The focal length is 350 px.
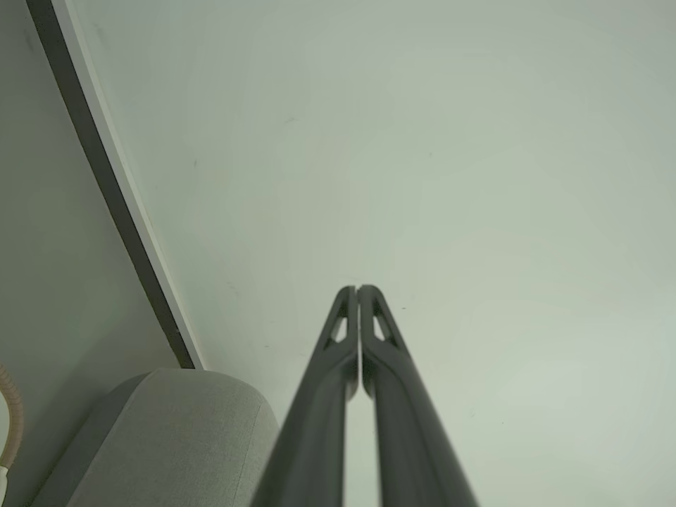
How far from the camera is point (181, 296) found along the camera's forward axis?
80.6 cm

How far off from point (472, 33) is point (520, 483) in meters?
1.428

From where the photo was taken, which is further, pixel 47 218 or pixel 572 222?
pixel 572 222

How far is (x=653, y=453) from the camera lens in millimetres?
1034

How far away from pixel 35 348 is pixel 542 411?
3.911 ft

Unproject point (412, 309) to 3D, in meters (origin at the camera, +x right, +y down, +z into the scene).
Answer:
(0.172, 0.128, 0.781)

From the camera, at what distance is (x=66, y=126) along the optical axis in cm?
58.9

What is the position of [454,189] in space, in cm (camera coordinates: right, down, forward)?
(21.4, -11.7, 63.0)

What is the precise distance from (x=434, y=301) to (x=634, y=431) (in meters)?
0.862

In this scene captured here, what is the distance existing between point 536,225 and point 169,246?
746 millimetres

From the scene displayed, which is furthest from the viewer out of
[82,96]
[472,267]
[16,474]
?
[472,267]

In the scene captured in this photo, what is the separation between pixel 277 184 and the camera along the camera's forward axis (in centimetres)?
64.4

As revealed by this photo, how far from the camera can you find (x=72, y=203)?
0.605 metres

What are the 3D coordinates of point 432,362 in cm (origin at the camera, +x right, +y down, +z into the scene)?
(24.5, 28.3, 87.1)

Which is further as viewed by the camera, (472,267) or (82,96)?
(472,267)

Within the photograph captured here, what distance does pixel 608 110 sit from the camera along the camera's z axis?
21.32 inches

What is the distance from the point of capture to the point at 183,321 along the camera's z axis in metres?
0.840

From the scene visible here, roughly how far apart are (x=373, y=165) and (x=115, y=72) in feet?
1.456

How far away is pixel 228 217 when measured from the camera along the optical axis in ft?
2.256

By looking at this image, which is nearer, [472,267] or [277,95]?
[277,95]

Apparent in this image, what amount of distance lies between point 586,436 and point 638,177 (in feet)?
2.815

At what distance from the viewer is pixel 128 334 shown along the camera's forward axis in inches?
29.35

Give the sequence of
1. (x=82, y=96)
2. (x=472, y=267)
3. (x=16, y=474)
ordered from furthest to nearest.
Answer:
(x=472, y=267)
(x=82, y=96)
(x=16, y=474)
